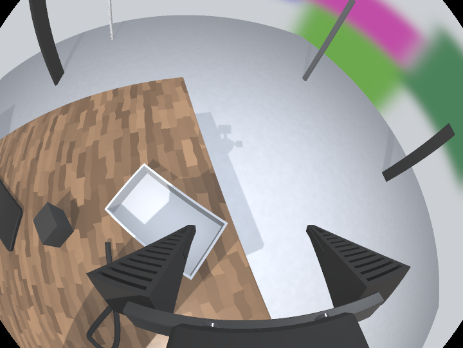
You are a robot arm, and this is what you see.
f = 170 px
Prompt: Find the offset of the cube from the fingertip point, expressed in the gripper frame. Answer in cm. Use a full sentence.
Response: Using the gripper's own axes, the move from the fingertips to the cube is 18.6 centimeters left, 1.1 centimeters down and 2.0 centimeters back.

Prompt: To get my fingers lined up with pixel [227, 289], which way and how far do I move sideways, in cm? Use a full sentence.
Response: Taken left-right from the claw, pixel [227, 289] is located 1.8 centimeters left.

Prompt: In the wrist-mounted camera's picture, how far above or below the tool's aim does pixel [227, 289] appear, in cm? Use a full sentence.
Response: The TCP, moving up or down in the tool frame to center on pixel [227, 289], needs to go 8.8 centimeters down.

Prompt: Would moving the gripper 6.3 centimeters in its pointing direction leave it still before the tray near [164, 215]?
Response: No.

